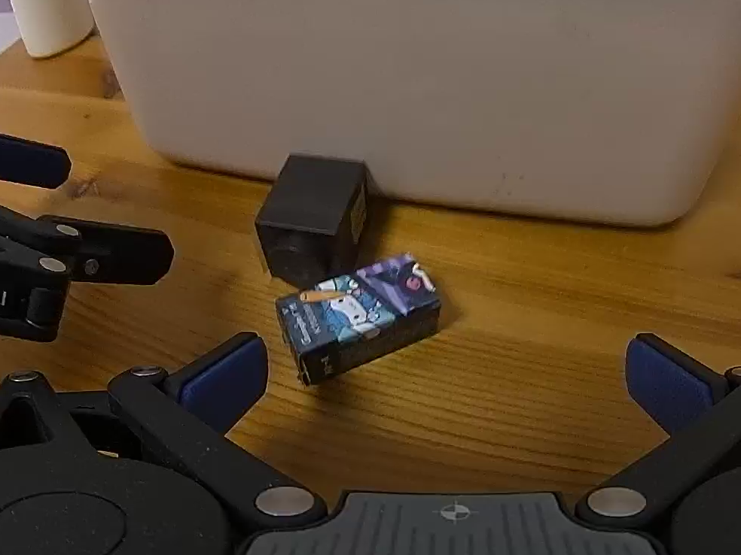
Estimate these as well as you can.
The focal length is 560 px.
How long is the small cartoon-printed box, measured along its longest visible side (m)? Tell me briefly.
Looks like 0.051m.
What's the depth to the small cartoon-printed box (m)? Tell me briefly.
Looks like 0.174m.
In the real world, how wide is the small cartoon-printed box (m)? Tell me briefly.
Close to 0.030m.
